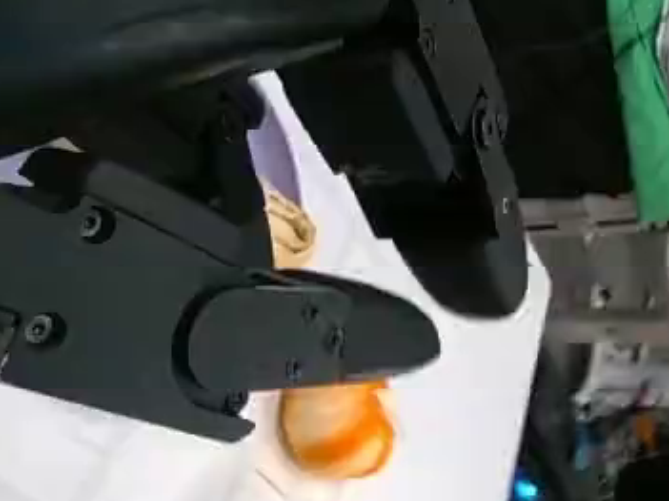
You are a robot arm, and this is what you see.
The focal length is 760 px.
What distance separates the spot at pixel (315, 200) from the spot at pixel (610, 214)?
1: 320cm 2: 69cm 3: 192cm 4: 115cm
Answer:
2
the spot at pixel (380, 418) further than 110cm from cam
1: No 2: Yes
Answer:
1
How much distance separates the camera from the spot at pixel (81, 427)?
1: 36cm 2: 23cm
Answer:
1
which of the spot at pixel (610, 214) and the spot at pixel (622, 63) does the camera see from farther away
1: the spot at pixel (622, 63) 2: the spot at pixel (610, 214)
Answer:
2
What's the spatial distance between the spot at pixel (81, 427) and the spot at pixel (622, 63)?
1: 80cm 2: 25cm 3: 144cm 4: 44cm
Answer:
1
